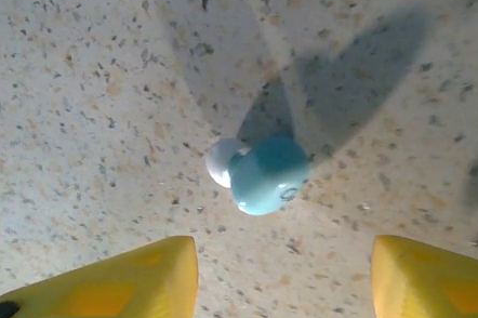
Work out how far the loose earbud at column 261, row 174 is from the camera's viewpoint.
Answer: 9.7cm
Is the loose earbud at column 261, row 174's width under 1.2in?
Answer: Yes
